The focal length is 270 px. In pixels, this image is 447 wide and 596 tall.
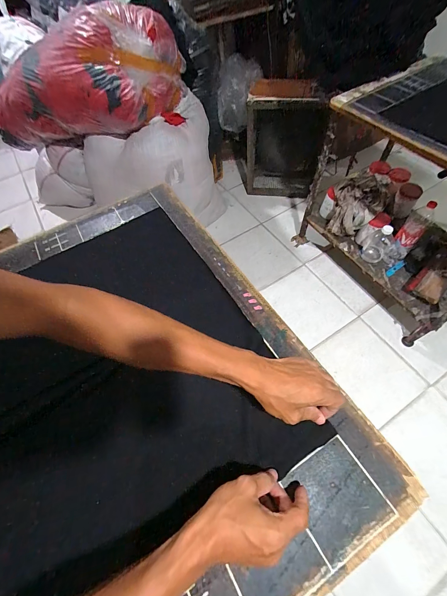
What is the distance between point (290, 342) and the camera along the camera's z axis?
44.1cm

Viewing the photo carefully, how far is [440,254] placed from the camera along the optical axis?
120.7cm

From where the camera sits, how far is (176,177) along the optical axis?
128.4cm

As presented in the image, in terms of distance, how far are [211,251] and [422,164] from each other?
6.430 feet

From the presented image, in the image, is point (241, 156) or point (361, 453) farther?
point (241, 156)

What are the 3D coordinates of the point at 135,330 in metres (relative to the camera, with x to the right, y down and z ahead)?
(-0.103, 0.038, 0.309)

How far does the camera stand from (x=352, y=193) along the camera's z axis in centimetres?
128.7

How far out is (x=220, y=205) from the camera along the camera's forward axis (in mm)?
1663

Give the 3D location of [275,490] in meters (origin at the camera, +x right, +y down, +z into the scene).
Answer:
(0.065, 0.238, 0.328)

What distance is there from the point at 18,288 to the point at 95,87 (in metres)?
1.296

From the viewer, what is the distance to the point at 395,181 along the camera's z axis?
55.00 inches

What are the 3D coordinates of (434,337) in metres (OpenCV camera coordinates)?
(1.006, 0.189, 1.272)

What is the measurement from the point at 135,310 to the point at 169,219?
1.244ft

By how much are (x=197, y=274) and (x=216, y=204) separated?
1.190m

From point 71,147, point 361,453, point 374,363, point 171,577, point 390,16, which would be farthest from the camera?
point 71,147

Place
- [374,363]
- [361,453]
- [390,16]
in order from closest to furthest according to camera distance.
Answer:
[361,453] → [390,16] → [374,363]

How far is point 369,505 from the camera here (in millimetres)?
324

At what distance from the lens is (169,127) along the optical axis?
1251 millimetres

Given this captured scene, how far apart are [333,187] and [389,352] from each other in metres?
0.837

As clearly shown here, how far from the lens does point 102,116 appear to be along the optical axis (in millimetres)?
1215

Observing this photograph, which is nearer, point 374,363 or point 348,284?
point 374,363

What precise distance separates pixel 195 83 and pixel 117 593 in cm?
191.6
